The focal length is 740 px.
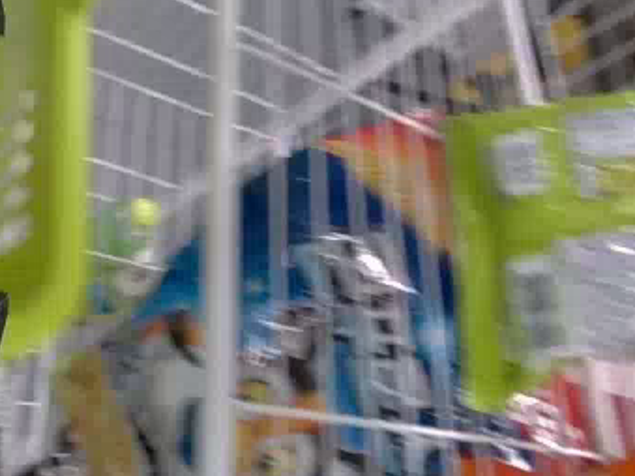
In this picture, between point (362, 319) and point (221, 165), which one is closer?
point (221, 165)

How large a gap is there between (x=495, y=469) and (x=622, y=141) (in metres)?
0.162

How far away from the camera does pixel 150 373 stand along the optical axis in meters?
0.455

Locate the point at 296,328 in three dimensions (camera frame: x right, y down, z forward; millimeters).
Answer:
(-11, 47, 398)

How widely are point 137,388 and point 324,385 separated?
0.132 meters

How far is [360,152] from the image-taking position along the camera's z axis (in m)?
0.412

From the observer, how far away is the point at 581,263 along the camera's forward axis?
0.331m

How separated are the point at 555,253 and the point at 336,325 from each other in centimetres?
11.8

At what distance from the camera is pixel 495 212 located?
363mm

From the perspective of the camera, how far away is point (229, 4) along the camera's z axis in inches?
12.50

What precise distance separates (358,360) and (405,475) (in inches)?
2.32

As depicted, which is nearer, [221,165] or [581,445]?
[221,165]

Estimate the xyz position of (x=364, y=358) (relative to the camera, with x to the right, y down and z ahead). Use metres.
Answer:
(0.023, 0.061, 0.390)

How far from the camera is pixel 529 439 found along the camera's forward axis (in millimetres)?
388

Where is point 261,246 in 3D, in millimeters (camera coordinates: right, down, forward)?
(-31, 4, 410)

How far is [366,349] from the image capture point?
1.281 feet

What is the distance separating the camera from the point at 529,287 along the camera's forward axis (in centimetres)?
34.2

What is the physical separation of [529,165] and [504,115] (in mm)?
37

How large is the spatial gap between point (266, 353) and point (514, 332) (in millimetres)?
129

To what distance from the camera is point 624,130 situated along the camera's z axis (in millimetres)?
354

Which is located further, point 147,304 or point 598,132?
point 147,304
